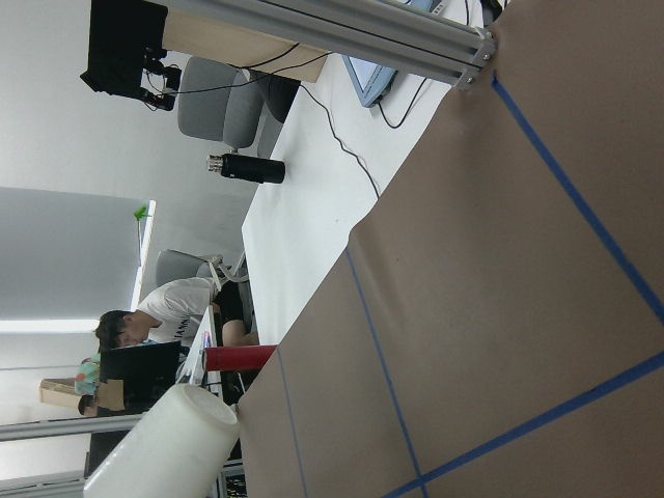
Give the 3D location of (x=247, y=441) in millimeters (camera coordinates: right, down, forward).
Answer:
(-236, 534, 1320)

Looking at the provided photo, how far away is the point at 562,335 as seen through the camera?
468 mm

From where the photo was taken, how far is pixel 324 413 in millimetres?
917

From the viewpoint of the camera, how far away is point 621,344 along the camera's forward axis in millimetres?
416

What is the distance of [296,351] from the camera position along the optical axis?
3.457 feet

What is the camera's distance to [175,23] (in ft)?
3.55

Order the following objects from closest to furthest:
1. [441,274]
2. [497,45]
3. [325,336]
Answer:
[497,45], [441,274], [325,336]

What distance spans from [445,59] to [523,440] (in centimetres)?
42.8

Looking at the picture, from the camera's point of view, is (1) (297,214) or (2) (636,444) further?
(1) (297,214)

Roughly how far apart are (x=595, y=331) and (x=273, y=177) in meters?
1.13

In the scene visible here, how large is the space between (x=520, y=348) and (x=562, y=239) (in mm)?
125

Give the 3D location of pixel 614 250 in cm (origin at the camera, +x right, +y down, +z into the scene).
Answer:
(25.0, 0.3, 42.6)

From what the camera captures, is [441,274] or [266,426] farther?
[266,426]

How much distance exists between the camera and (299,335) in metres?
1.04

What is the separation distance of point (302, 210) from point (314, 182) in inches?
3.86

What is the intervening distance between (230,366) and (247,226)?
1.981 ft

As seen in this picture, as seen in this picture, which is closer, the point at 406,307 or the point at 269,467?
the point at 406,307

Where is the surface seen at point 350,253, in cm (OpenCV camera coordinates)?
(3.0, 1.1, 84.9)

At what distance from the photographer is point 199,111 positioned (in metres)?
2.56

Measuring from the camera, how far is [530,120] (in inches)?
20.30

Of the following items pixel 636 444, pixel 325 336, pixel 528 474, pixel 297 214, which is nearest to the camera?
pixel 636 444

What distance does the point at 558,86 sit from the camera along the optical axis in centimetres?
48.6

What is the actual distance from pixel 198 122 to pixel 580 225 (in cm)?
243.2
